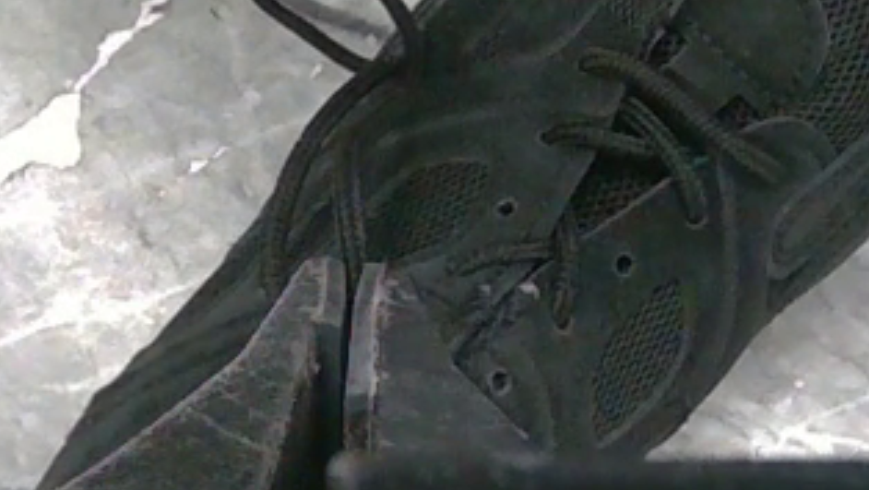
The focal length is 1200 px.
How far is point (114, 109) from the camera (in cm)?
29.9
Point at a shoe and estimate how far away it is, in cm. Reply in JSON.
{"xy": [684, 70], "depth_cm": 21.5}
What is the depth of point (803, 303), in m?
0.28
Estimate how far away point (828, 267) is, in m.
0.23
